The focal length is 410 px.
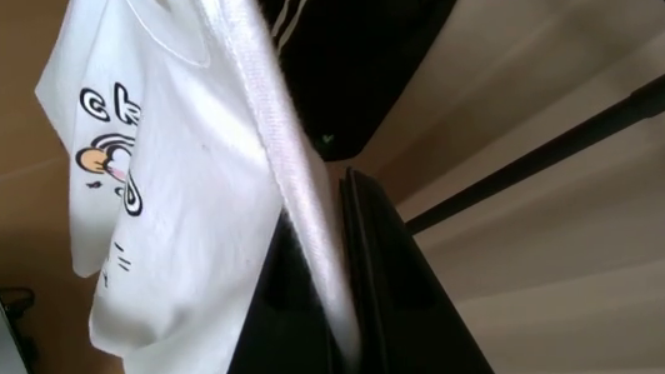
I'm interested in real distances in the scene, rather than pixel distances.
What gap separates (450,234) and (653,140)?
1.288ft

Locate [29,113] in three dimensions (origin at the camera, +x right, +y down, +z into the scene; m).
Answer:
(-0.875, -0.214, 1.105)

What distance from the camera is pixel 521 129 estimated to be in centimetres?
62.0

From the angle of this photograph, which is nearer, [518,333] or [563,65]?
[563,65]

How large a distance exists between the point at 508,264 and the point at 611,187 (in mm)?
244

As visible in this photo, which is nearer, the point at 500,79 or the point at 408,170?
the point at 500,79

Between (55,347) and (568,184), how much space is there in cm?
113.9

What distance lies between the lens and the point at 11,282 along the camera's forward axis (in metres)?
0.937

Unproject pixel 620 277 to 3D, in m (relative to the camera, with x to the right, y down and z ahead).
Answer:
(0.399, 0.126, 0.581)

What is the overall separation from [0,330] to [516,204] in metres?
0.984

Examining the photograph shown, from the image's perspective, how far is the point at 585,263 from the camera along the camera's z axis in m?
0.617

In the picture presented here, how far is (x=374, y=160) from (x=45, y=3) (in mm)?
1186

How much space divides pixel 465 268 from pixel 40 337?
1.008 m

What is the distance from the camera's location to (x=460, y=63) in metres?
0.660

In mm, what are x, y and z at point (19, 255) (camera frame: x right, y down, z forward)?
(-801, 175, 965)

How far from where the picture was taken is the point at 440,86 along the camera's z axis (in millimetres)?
710

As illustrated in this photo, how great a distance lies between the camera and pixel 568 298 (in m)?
0.664

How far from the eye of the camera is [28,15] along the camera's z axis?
120.3 cm

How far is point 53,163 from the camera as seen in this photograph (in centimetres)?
108.6

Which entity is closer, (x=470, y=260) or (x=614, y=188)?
(x=614, y=188)

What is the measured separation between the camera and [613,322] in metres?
0.615
